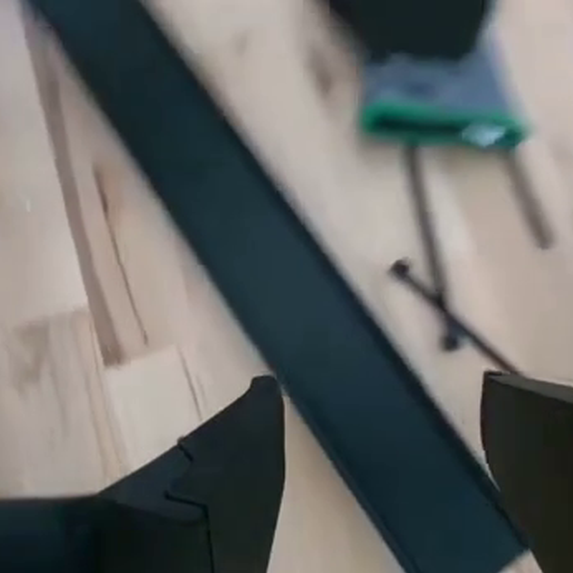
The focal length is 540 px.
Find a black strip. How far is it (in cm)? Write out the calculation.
Location: (423, 489)
Edges: (233, 308), (319, 250)
Apparent size = √((319 - 233)² + (308 - 250)²) = 104 px
Physical size ≈ 4.8 cm
Distance from the camera = focal length · physical size / apparent size = 540 · 4.8 / 104 = 24.9 cm
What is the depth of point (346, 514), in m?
0.228
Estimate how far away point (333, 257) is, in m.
0.250
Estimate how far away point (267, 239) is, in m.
0.250
